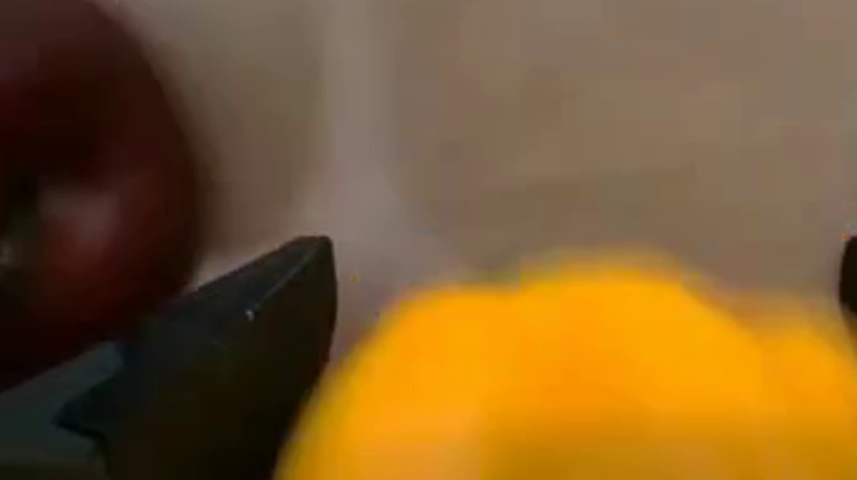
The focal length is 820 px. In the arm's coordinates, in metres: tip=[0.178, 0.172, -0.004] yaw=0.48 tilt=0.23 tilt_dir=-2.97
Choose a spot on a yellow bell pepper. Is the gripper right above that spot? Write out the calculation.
Yellow bell pepper: at (596, 436)
Spot straight below the gripper: (600, 279)
Error right in the picture ≈ 0.005 m
Error up in the picture ≈ 0.004 m
Picture right, in the arm's axes = (cos(yaw), sin(yaw)) = (cos(0.48), sin(0.48)) = (0.887, 0.462)
Picture up, in the arm's axes = (-sin(yaw), cos(yaw)) = (-0.462, 0.887)
Move = error right × picture right + error up × picture up = 0.005 × (0.887, 0.462) + 0.004 × (-0.462, 0.887) = (0.003, 0.006) m
Target = tip + move = (0.178, 0.172) + (0.003, 0.006) = (0.181, 0.178) m
Distance to move = √(0.003² + 0.006²) = 0.007 m
Lined up (within 0.02 m)? 0.007 < 0.02, so yes
